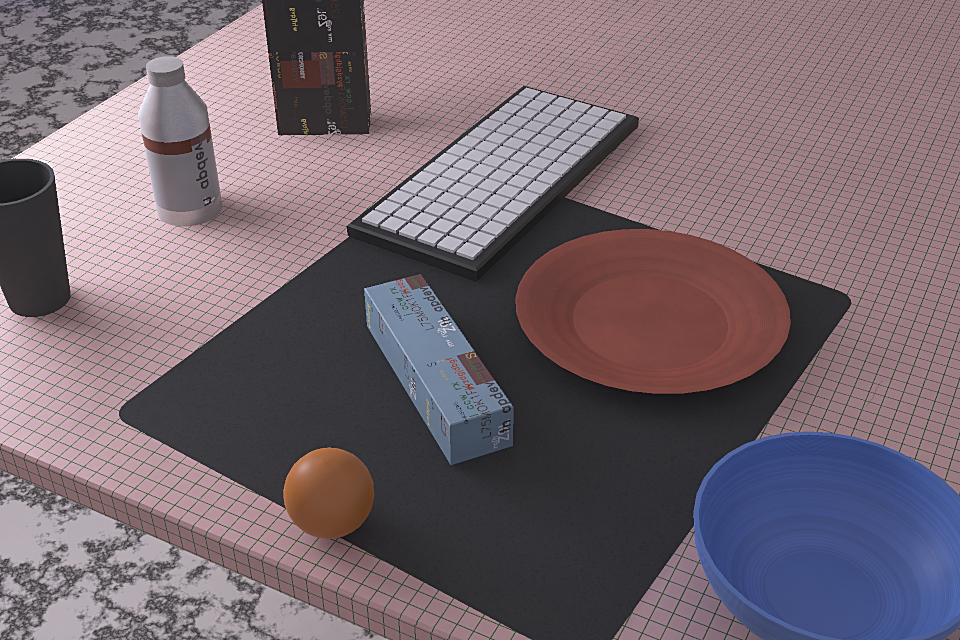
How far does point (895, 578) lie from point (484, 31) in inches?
32.89

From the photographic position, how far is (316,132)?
1193 millimetres

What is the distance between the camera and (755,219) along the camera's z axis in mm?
1073

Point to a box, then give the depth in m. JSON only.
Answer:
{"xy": [439, 369], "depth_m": 0.855}

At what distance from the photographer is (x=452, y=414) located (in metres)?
0.818

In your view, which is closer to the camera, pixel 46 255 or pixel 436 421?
pixel 436 421

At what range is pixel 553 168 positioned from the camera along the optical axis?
110.9 cm

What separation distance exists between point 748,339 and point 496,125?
1.217ft

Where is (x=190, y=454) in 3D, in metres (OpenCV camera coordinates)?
(-0.199, 0.092, 0.842)

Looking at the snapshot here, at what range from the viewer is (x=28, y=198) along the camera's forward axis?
900 millimetres

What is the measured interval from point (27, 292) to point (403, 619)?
1.389ft

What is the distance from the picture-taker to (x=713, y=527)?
74.6 cm

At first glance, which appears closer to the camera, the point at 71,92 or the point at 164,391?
the point at 164,391

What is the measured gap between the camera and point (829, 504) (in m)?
0.777

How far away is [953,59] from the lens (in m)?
1.320

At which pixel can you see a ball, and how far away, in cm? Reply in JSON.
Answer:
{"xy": [328, 493], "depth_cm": 74.5}

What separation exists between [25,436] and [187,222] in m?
0.274

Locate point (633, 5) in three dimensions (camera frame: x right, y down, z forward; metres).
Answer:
(0.179, -0.368, 1.436)

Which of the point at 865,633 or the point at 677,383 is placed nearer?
the point at 865,633
